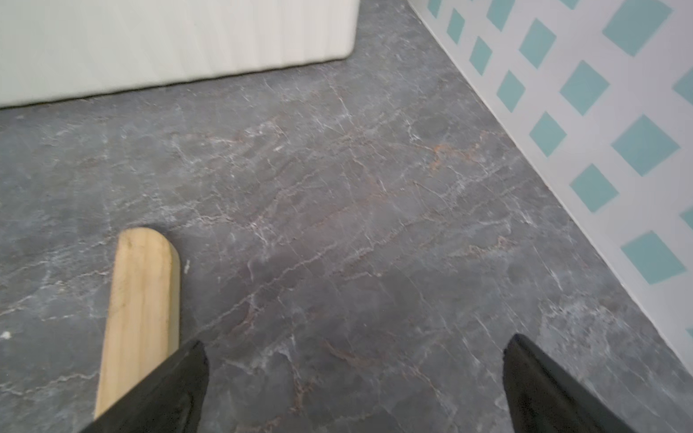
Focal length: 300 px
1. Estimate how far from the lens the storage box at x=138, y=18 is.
20.3 cm
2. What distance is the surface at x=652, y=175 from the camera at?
20.5 cm
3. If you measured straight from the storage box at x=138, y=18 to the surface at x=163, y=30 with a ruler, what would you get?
1.5 cm
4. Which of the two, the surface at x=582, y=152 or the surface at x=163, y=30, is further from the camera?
the surface at x=582, y=152
